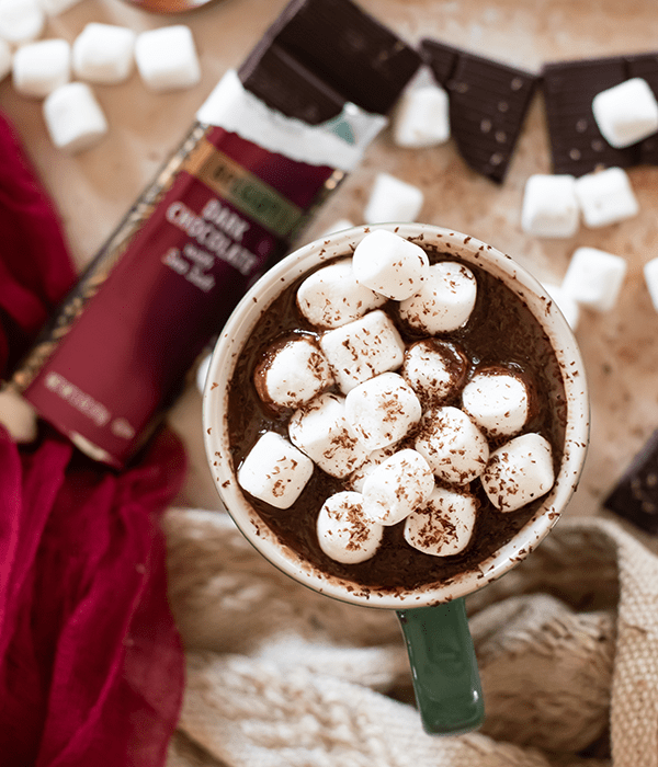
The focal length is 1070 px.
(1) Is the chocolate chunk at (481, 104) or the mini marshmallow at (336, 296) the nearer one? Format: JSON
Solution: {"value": "mini marshmallow"}
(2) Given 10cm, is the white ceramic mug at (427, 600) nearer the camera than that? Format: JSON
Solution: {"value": false}
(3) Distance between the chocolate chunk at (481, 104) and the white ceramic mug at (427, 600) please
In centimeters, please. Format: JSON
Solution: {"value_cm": 15.6}
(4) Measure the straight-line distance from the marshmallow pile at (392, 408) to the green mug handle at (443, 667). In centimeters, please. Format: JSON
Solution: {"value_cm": 6.5}
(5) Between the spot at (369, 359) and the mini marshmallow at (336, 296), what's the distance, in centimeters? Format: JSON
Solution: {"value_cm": 1.7}
